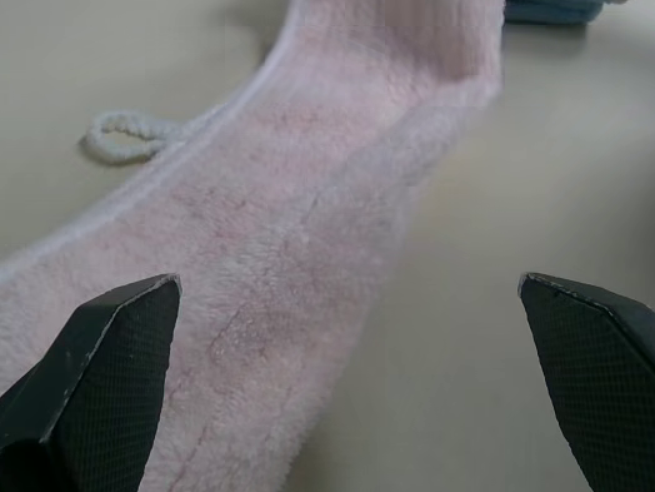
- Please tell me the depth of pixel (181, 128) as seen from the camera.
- ~21.0 centimeters
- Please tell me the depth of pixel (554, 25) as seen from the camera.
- ~33.2 centimeters
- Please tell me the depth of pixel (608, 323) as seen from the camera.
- ~7.4 centimeters
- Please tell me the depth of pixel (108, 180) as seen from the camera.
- ~18.6 centimeters
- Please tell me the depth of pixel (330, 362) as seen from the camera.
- ~14.3 centimeters
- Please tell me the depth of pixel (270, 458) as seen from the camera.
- ~12.5 centimeters
